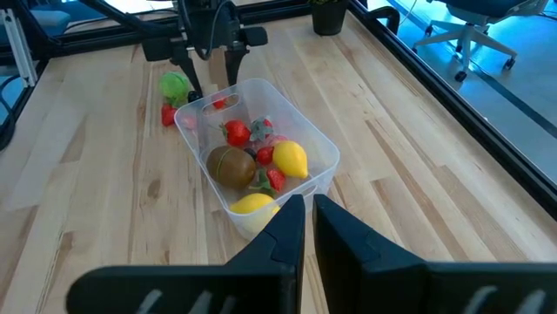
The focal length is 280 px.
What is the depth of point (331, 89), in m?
0.520
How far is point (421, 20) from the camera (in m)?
2.366
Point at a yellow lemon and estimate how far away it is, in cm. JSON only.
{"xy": [290, 159], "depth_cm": 33.0}
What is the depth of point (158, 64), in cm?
60.4
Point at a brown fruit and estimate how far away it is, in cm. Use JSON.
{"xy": [231, 166], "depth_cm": 35.4}
